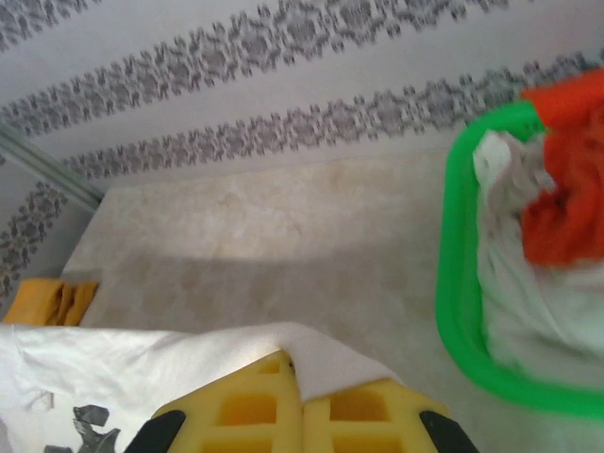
Quick one: depth of the surface at 478,288 in inches? A rough figure will do. Answer in a sentence.
Answer: The surface at 478,288 appears at a camera distance of 13 in.
Quick one: depth of the surface at 372,241 in inches? A rough figure will do. Answer in a sentence.
Answer: The estimated depth of the surface at 372,241 from the camera is 18 in.
Depth check: which is nearer the camera, the surface at 390,360 or the surface at 294,362? Answer in a sentence.
Answer: Of the two, the surface at 390,360 and the surface at 294,362, the one nearest the camera is the surface at 294,362.
How far does the surface at 478,288 sit from the surface at 390,360 in inches? A rough figure will do. Answer in a sentence.
Answer: A straight line from the surface at 390,360 to the surface at 478,288 would be 4 in long.
I'd like the distance from the camera to the surface at 0,346. (Unit: inches) A rough figure will do. Answer in a sentence.
Answer: From where the picture was taken, the surface at 0,346 is about 14 in away.
Which is further into the scene, the surface at 98,208 or the surface at 89,134? Answer in a sentence.
Answer: Comparing the surface at 89,134 and the surface at 98,208, the more distant object is the surface at 98,208.
The surface at 372,241 to the surface at 89,134, how far in inches? A rough figure will do. Answer in a sentence.
Answer: As the crow flies, the surface at 372,241 to the surface at 89,134 is 21 in.
Using depth, how far is the surface at 0,346 from the surface at 98,208 in inches? A rough figure will do. Answer in a sentence.
Answer: The estimated distance from the surface at 98,208 to the surface at 0,346 is 19 in.
